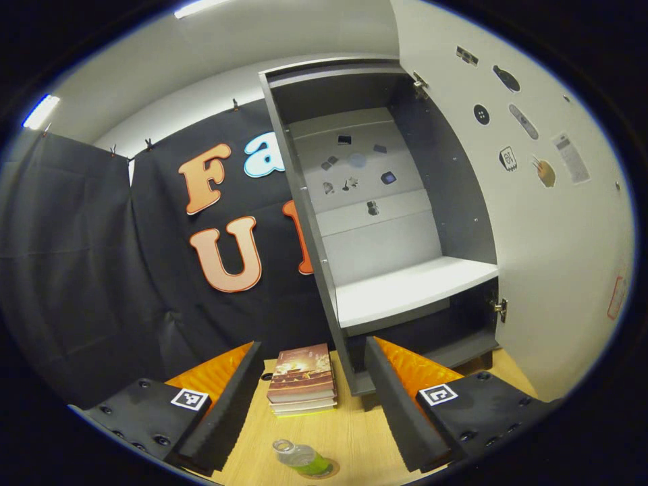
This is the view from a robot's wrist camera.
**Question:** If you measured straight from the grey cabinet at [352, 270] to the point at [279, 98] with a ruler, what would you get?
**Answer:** 22.3 inches

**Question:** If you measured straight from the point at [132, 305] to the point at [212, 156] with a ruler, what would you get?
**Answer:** 31.6 inches

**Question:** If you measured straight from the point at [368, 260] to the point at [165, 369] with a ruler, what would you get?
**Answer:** 36.1 inches

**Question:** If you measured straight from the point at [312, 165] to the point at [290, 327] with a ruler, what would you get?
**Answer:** 26.2 inches

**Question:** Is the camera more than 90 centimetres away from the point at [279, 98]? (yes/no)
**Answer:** no

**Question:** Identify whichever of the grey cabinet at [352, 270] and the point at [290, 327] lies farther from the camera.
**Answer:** the point at [290, 327]

